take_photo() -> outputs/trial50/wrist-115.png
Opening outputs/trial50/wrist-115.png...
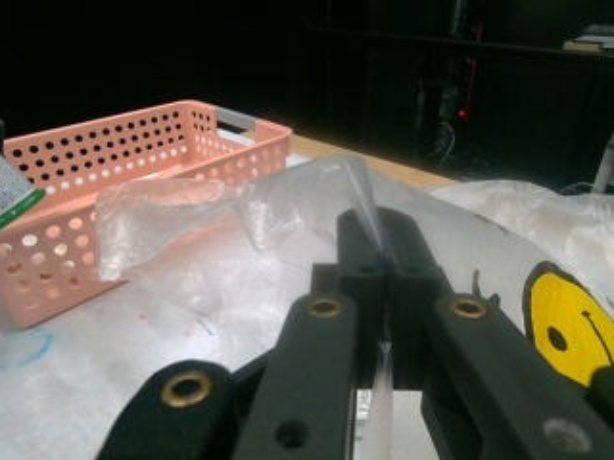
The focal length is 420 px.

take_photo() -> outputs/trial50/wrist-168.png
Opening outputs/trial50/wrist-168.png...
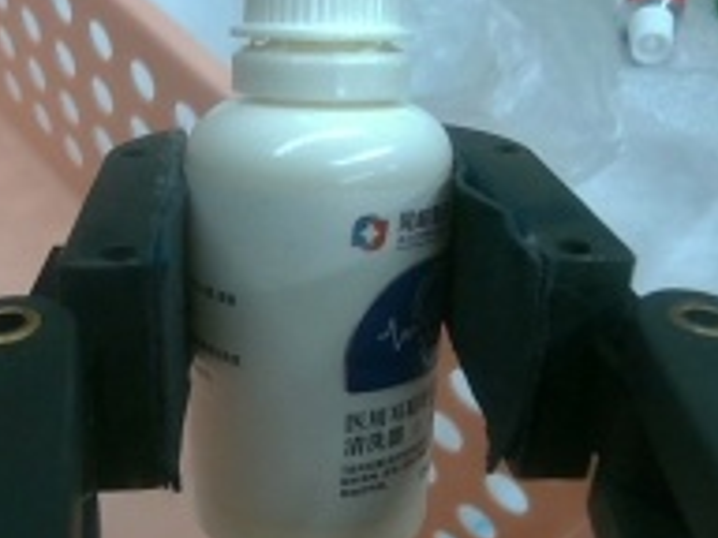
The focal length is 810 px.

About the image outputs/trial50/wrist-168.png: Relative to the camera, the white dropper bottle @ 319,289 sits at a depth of 0.10 m.
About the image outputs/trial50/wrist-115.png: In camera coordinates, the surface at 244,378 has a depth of 0.07 m.
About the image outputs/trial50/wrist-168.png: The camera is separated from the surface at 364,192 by 0.09 m.
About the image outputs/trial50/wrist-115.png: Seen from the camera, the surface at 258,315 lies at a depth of 0.31 m.
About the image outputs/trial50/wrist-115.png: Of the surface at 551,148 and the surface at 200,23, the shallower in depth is the surface at 200,23.
